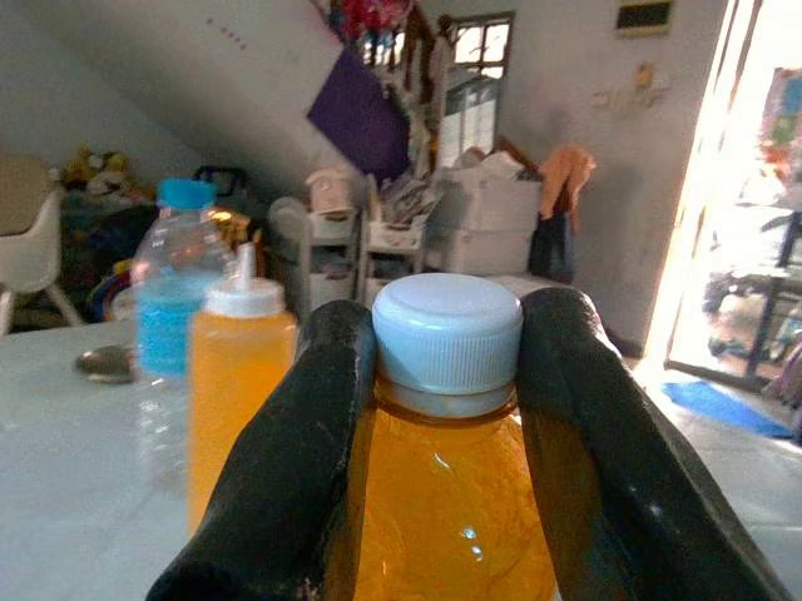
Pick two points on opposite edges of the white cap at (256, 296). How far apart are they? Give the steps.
Physical size ~ 3.2 cm
Edges: (230, 278), (278, 312)
Size in the image = sqrt((278 - 230)**2 + (312 - 278)**2) = 59 px
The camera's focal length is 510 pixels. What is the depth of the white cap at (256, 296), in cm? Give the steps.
Distance = focal length * physical size / size in the image = 510 * 3.2 / 59 = 27.7 cm
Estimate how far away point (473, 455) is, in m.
0.089
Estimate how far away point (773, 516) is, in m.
0.400
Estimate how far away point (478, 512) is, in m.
0.091
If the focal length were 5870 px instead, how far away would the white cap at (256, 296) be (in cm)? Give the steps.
Distance = focal length * physical size / size in the image = 5870 * 3.2 / 59 = 318.4 cm
